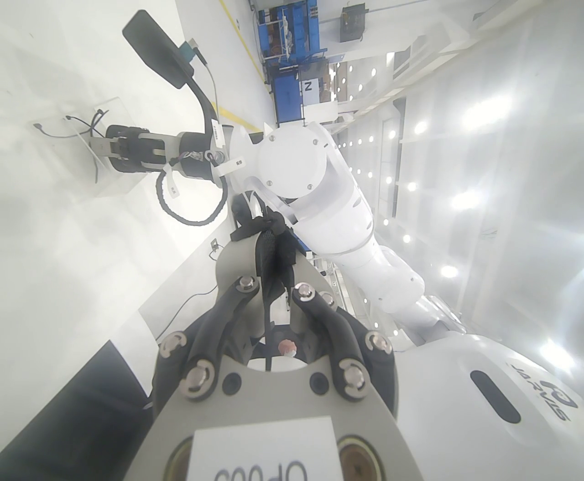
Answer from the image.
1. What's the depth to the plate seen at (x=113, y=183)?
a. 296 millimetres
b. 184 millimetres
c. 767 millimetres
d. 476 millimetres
a
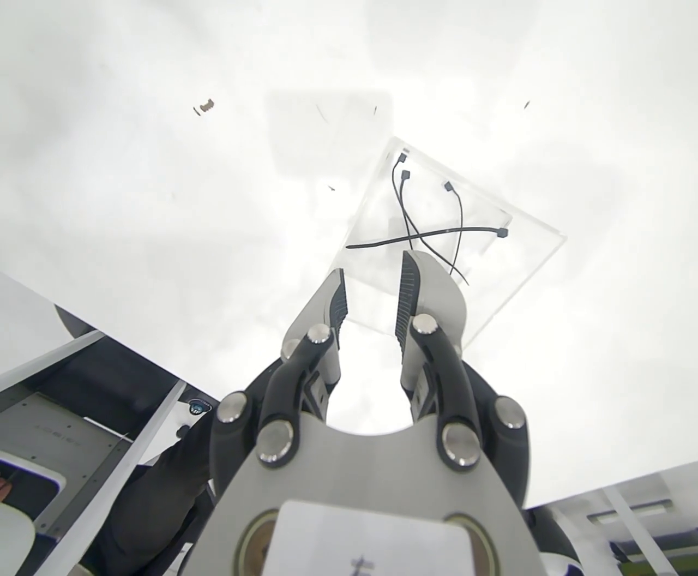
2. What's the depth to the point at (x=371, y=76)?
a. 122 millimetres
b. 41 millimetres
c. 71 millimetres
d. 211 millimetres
a
